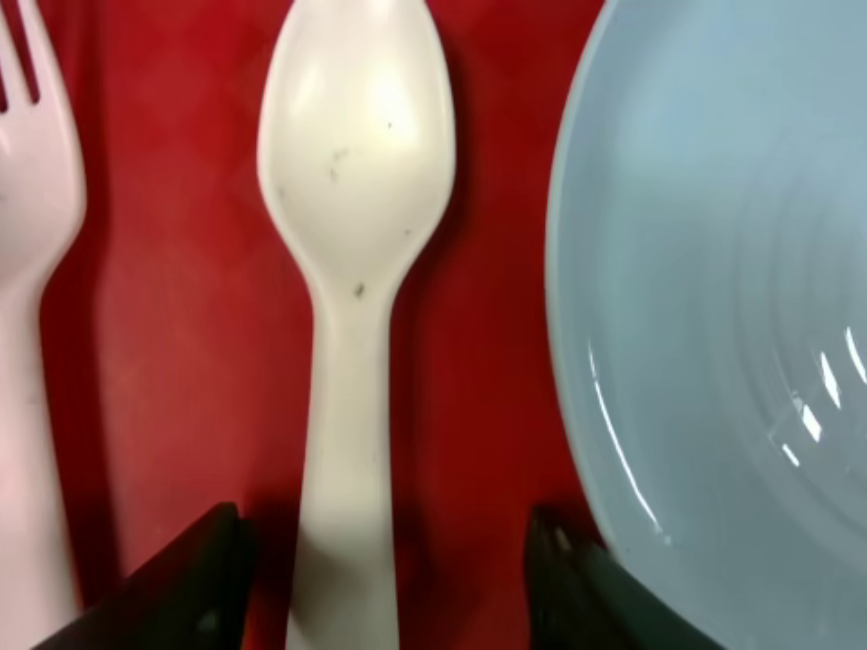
**Does 0.9 centimeters of forward motion undershoot the white spoon at (354, 271), in terms of where the gripper's fingertips end up?**
Yes.

**Seen in the photo, is the white spoon at (354, 271) positioned left or right of the plate at (786, 271)?**
Left.

**To avoid the white spoon at (354, 271), does the gripper need to move down or up in the image?**
Down.

